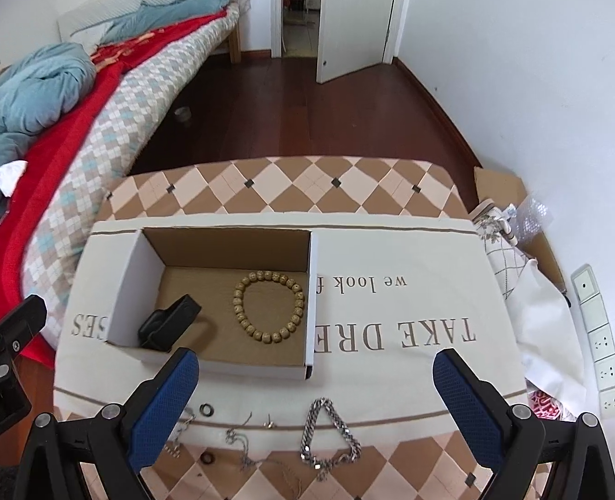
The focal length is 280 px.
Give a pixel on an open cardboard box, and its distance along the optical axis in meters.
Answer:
(124,297), 0.222 meters

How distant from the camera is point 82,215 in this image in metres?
0.371

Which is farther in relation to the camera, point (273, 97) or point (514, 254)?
point (273, 97)

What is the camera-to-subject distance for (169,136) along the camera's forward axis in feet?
4.008

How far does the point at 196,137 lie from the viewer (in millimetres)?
1200

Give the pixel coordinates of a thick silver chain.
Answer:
(328, 435)

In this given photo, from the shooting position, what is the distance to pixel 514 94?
736 mm

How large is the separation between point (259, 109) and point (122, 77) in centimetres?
83.2

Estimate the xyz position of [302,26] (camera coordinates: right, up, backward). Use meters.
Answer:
(-0.082, 2.622, -2.553)

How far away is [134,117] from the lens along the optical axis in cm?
52.4

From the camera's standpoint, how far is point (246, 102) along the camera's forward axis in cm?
138.6

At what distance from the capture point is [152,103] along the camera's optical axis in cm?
58.1

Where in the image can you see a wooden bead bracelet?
(270,307)

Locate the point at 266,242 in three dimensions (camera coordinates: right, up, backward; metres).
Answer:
(-0.039, 0.007, -0.270)

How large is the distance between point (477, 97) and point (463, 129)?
0.203 metres

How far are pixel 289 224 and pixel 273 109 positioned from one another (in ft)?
4.009

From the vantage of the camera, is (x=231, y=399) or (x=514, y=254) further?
(x=514, y=254)

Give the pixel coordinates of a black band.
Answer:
[170,323]

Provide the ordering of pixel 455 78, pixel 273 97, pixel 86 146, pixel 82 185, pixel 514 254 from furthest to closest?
pixel 273 97
pixel 455 78
pixel 514 254
pixel 86 146
pixel 82 185

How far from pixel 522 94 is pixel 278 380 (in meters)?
1.155

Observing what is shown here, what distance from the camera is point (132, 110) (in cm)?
53.0
